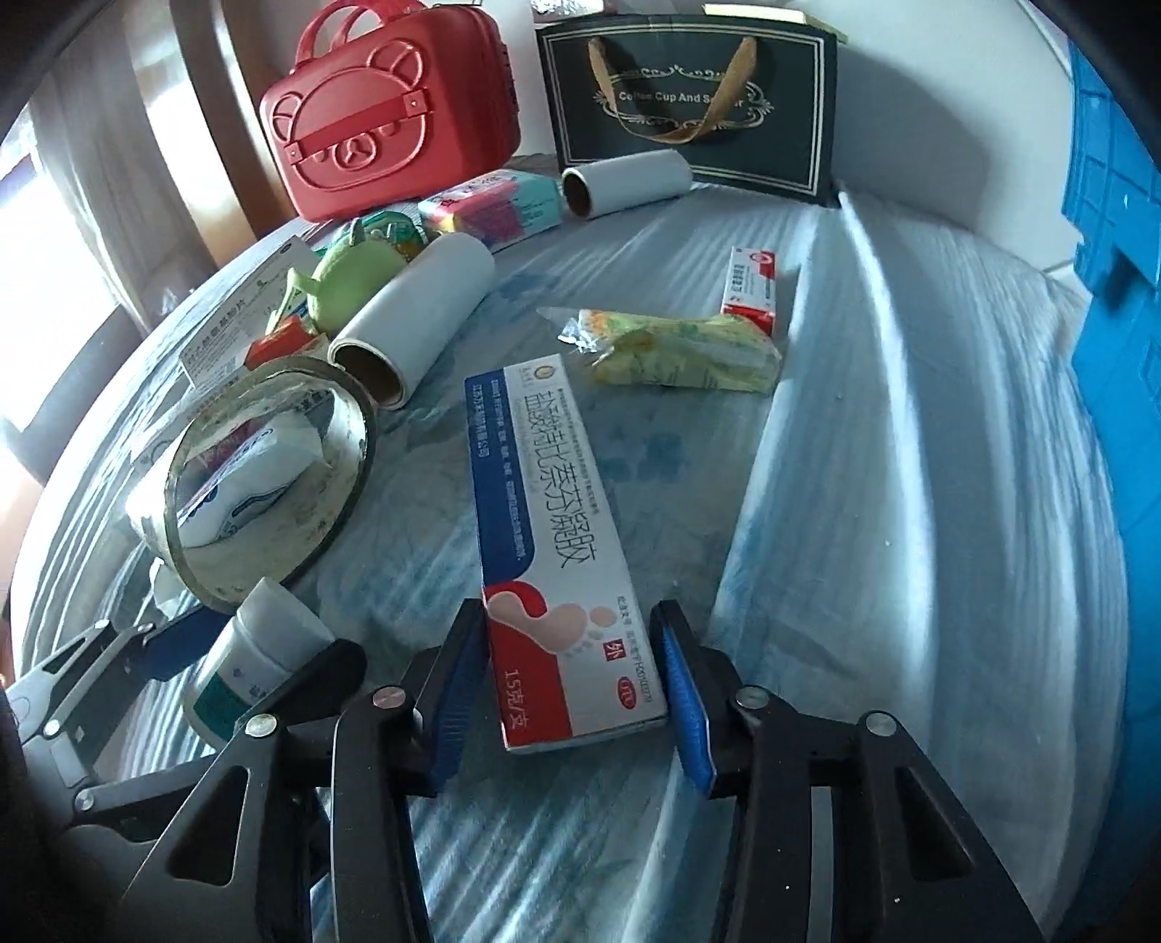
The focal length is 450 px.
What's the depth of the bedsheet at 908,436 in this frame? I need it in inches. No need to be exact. 5
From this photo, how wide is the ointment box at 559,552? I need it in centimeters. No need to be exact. 4
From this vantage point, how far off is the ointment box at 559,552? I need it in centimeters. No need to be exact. 12
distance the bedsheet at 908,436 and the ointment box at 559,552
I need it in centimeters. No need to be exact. 13
